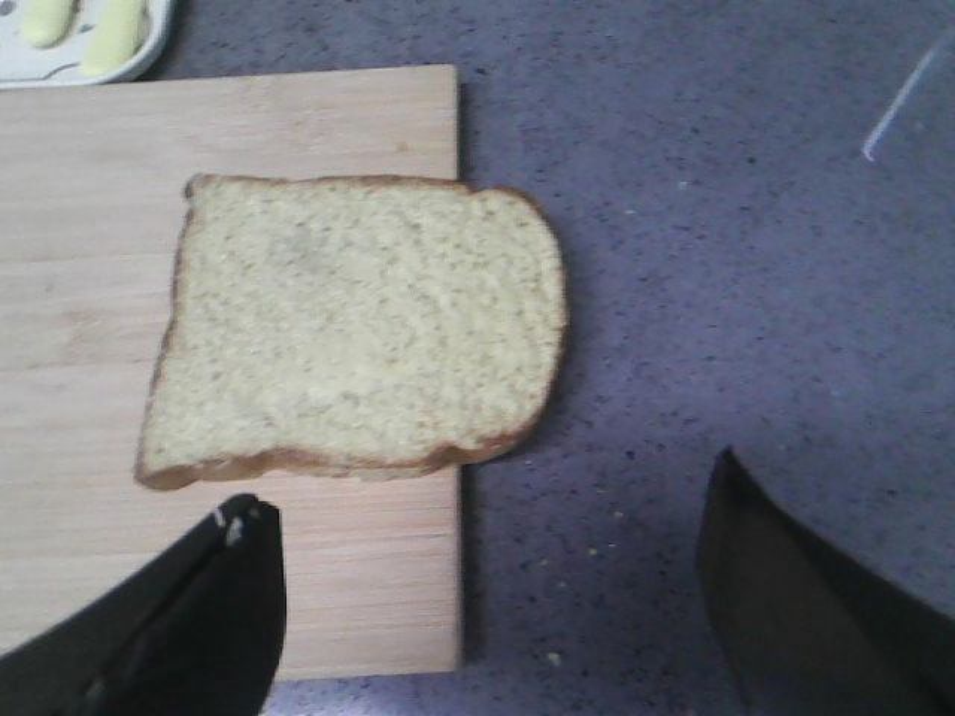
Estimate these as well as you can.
how far is the smooth wooden cutting board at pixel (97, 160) away from the gripper tips
Use millimeters.
=> 273
